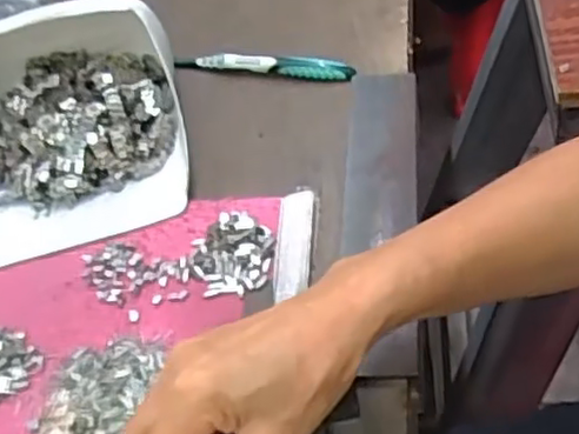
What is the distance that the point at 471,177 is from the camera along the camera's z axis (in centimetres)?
100.2

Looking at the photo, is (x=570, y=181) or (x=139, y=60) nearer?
(x=570, y=181)

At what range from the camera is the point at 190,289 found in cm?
47.4

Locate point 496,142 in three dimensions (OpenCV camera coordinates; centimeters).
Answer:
(26.8, -9.6, 95.1)

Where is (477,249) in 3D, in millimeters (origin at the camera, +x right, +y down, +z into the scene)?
(93, 16, 368)

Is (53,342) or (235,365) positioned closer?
(235,365)

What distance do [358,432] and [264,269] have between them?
114 millimetres

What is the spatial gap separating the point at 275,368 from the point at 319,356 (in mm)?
20

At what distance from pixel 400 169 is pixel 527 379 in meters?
0.512

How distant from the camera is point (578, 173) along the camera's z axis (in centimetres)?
37.7

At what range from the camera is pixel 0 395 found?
454mm

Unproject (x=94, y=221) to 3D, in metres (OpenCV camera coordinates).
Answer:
(-0.128, 0.001, 0.526)

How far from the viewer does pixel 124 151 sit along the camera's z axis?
21.53 inches

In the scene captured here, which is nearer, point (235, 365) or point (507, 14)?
point (235, 365)

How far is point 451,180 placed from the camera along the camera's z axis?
1113 millimetres

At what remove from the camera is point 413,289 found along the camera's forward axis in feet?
1.179

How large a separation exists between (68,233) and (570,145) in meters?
0.328

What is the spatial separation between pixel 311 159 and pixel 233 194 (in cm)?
6.0

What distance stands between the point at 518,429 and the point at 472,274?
8.39 inches

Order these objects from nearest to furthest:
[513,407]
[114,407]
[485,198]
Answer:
1. [485,198]
2. [114,407]
3. [513,407]

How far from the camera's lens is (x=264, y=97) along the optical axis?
59.2 centimetres

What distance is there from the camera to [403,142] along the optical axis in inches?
20.46

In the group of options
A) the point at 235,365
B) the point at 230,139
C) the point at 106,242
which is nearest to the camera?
the point at 235,365
